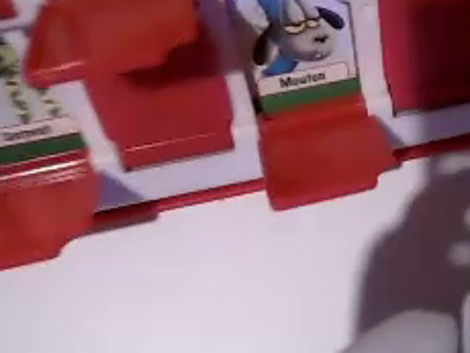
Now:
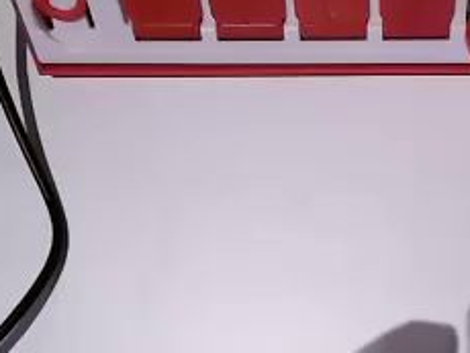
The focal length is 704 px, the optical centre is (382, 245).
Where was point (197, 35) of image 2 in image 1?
out of view
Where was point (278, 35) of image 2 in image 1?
out of view
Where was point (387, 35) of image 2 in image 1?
out of view
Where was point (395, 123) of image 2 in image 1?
out of view
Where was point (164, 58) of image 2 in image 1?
out of view
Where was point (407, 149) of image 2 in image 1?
out of view
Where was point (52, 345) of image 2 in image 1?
out of view
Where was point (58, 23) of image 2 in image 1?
out of view
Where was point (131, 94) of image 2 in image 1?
out of view
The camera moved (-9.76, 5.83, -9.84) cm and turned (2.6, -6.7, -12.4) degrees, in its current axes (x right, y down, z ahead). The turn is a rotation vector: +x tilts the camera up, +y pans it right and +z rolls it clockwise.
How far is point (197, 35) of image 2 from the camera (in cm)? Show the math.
In image 1: out of view, so can't triangulate
Depth ≈ 26.9 cm
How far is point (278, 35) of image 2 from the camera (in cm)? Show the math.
In image 1: out of view, so can't triangulate
Depth ≈ 26.9 cm
